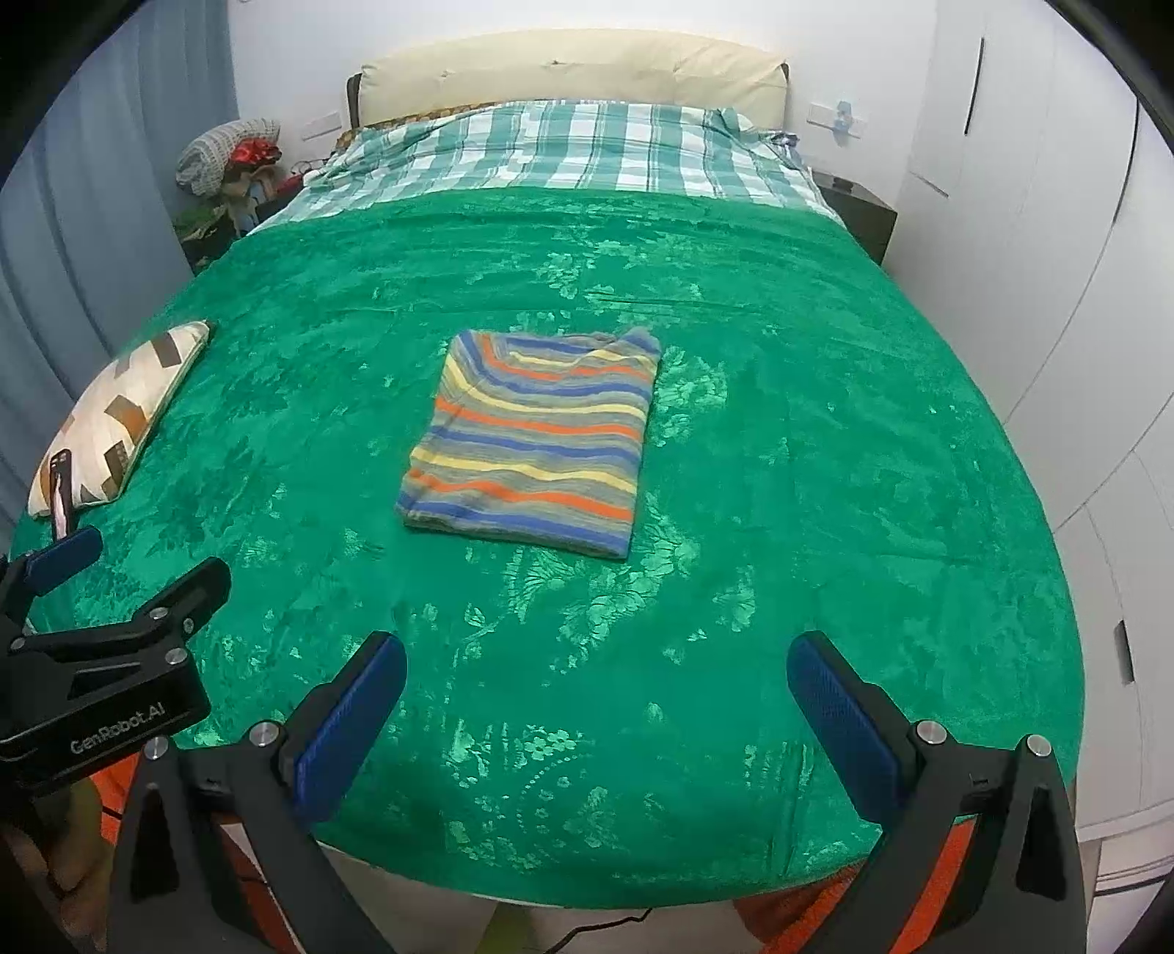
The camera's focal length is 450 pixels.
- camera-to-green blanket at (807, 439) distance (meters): 0.411
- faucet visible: No.
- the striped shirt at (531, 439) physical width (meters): 0.193
